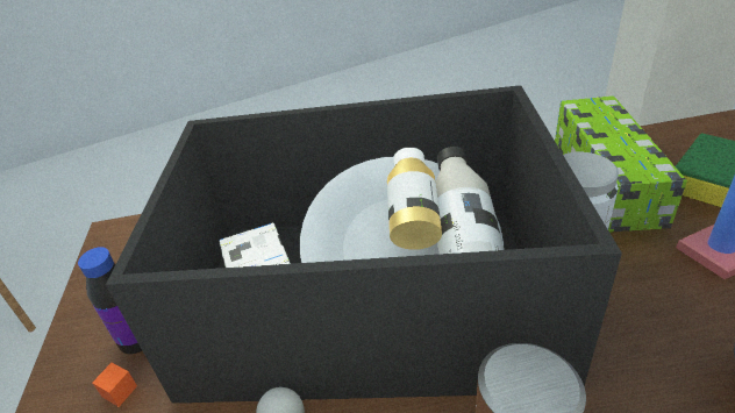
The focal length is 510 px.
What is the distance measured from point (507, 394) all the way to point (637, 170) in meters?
0.37

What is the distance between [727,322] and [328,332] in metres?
0.38

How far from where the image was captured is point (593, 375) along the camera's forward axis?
49.6 cm

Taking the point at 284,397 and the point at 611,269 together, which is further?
the point at 284,397

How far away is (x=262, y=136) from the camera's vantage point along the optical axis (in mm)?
595

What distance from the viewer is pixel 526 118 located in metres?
0.54

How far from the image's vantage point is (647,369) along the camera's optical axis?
0.50 m

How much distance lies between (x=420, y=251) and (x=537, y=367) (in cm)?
19.0

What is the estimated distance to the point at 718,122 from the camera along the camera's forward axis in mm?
791

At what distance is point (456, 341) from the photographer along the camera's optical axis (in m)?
0.44

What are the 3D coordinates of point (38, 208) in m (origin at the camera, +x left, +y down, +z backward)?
(1.641, 0.015, -2.400)

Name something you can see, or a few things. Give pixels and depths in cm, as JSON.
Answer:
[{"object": "ball", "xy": [278, 412], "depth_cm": 43.8}, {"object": "block", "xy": [114, 384], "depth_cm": 48.5}, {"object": "sponge", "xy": [711, 168], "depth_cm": 65.7}, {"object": "bottle", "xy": [413, 201], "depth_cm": 46.0}]

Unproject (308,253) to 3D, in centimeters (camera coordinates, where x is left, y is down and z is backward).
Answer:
(6.1, 4.7, -52.1)

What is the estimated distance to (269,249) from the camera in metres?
0.53

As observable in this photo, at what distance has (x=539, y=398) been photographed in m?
0.35

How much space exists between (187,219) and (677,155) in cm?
64.3
